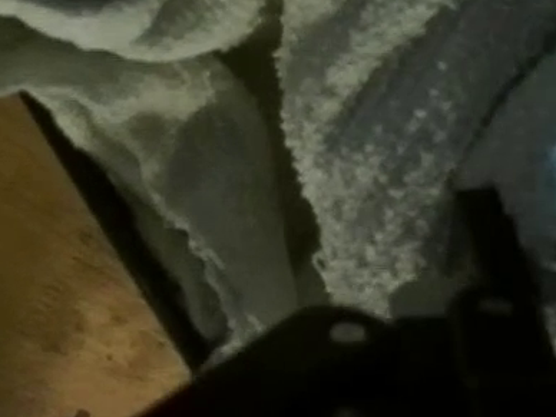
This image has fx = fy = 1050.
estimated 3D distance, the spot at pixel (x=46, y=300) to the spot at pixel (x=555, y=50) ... 233mm
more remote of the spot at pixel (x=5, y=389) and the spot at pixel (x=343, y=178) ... the spot at pixel (x=5, y=389)
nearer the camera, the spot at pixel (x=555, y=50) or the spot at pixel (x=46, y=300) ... the spot at pixel (x=555, y=50)
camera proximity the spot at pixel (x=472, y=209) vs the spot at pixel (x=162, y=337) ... the spot at pixel (x=472, y=209)
